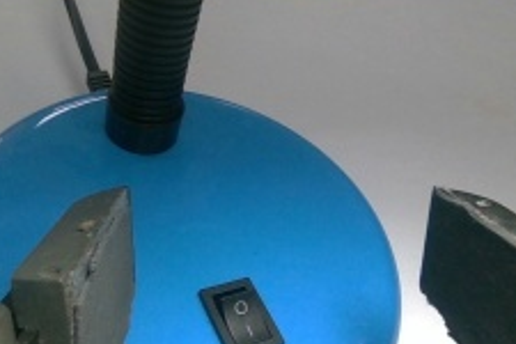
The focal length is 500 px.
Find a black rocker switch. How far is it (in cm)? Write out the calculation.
Pixel: (237, 313)
Edges: (218, 329), (265, 306)
Size in pixels = sqrt((265 - 218)^2 + (329 - 306)^2) = 52 px
Actual size ≈ 1.4 cm
Distance from the camera = focal length * actual size / size in pixels = 500 * 1.4 / 52 = 13.5 cm
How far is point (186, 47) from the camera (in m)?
0.142
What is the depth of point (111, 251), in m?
0.082
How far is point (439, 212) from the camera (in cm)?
9.5
